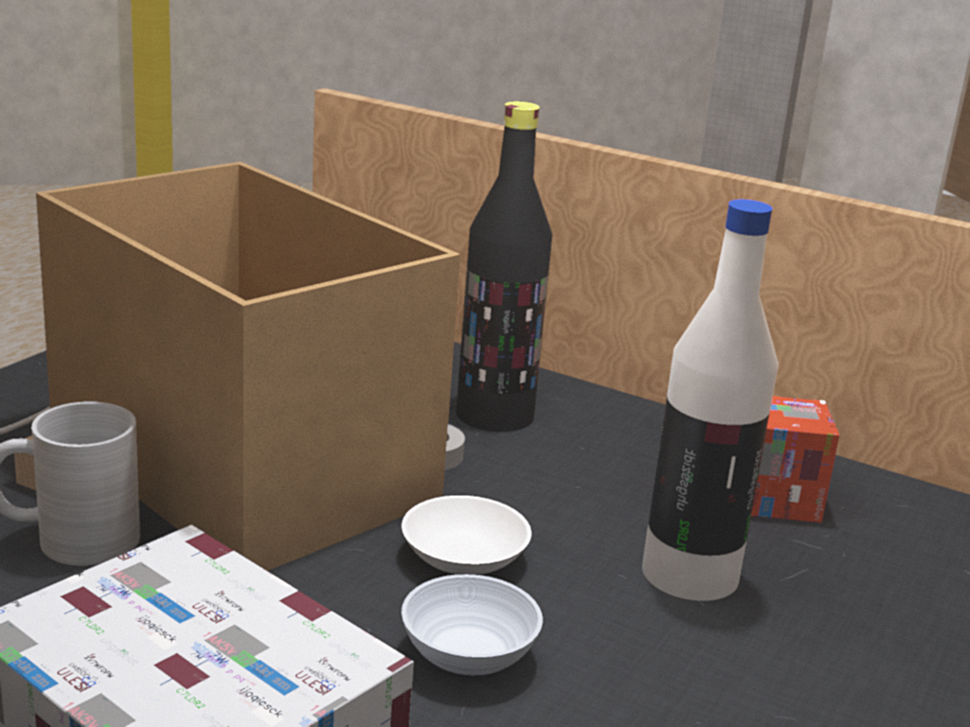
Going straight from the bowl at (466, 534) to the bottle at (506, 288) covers 241 millimetres.
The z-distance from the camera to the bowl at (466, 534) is 1041 millimetres.
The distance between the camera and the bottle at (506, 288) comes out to 1164 millimetres.
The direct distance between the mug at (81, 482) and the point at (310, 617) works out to 223 millimetres.
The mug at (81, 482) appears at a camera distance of 940 millimetres.
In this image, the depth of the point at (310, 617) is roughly 834 millimetres.
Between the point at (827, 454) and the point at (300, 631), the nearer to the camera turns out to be the point at (300, 631).
